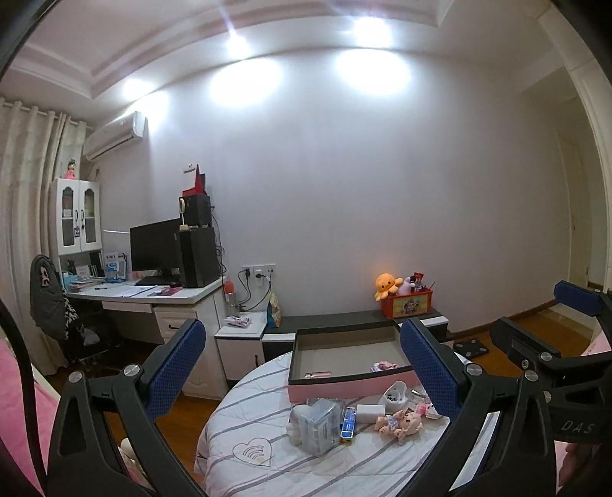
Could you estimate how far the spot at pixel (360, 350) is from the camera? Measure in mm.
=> 551 mm
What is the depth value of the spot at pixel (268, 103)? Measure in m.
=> 1.488 m
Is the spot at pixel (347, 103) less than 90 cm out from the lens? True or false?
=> false
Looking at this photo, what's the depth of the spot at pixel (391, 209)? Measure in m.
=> 1.501 m
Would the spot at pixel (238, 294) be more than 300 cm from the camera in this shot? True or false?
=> false
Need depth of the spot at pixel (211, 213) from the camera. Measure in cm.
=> 150.2 cm
